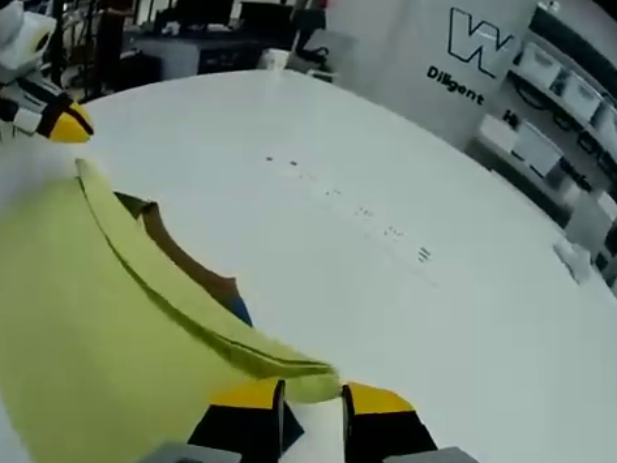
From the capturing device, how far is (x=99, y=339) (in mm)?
136

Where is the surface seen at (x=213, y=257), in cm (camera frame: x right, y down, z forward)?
(-7.9, 2.1, 22.0)

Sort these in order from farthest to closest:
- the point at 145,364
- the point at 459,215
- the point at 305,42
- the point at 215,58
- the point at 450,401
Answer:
1. the point at 305,42
2. the point at 215,58
3. the point at 459,215
4. the point at 450,401
5. the point at 145,364

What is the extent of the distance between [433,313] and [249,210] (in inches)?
8.14

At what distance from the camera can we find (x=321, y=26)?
1.901 meters

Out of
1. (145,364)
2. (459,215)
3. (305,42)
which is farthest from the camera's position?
(305,42)

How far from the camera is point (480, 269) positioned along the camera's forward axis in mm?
309

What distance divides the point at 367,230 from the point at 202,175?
0.197m

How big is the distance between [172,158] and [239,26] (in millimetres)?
3362

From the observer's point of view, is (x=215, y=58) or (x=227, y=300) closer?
(x=227, y=300)

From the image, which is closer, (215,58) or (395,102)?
(215,58)

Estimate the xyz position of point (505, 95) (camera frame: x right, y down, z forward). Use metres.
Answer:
(1.572, -1.142, 1.611)

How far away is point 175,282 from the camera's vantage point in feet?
0.607

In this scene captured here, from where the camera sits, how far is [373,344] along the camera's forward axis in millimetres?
197

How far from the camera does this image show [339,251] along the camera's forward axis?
0.864 ft

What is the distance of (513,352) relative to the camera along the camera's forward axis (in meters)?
0.220

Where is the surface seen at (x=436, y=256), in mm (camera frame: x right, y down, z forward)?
(151, 27, 301)

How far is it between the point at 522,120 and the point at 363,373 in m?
2.068

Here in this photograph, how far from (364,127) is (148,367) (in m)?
0.583

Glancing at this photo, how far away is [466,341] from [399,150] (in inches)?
16.06

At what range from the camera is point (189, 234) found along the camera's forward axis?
0.757 ft

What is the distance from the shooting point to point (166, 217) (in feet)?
0.781

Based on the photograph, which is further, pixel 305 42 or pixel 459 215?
pixel 305 42
